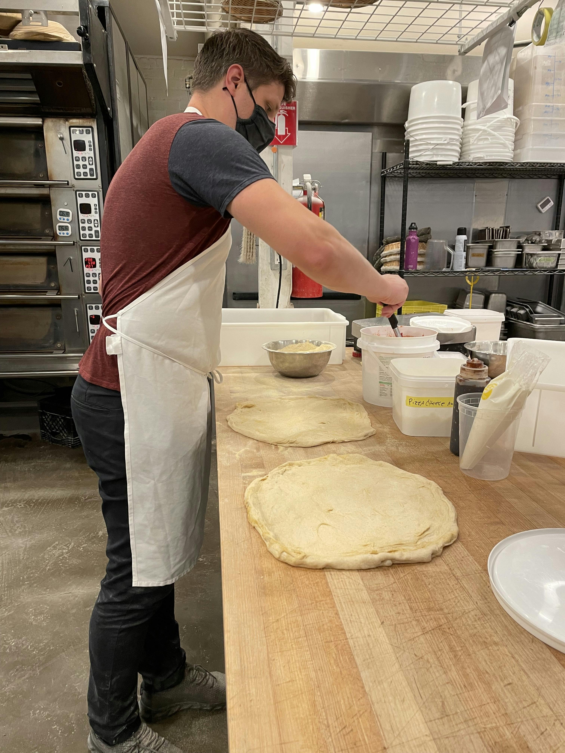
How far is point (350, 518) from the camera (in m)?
0.871
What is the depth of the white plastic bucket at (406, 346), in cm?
149.4
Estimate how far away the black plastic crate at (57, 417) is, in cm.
326.8
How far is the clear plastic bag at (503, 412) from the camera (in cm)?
92.0
